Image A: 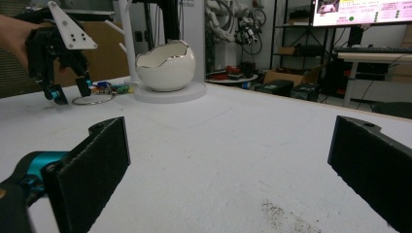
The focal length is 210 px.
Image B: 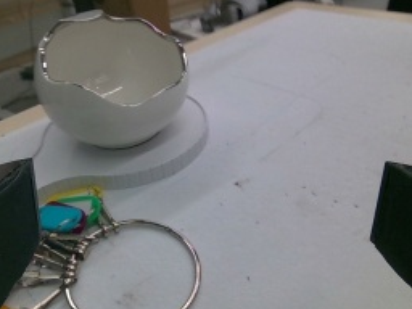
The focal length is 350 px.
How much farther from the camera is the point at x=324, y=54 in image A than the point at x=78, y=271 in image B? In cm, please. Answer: 226 centimetres
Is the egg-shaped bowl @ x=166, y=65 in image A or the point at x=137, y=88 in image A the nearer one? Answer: the egg-shaped bowl @ x=166, y=65 in image A
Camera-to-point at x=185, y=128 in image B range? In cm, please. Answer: 34 centimetres
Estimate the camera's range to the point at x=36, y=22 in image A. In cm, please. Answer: 38 centimetres
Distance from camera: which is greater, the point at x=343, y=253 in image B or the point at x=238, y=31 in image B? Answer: the point at x=238, y=31 in image B
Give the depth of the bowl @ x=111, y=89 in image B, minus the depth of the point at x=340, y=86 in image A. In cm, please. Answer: -189 centimetres
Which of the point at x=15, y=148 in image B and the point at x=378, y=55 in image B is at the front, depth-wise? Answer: the point at x=15, y=148 in image B
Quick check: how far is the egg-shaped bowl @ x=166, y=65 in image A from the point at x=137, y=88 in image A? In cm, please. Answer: 13 centimetres
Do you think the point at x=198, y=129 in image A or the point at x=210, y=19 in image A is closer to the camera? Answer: the point at x=198, y=129 in image A
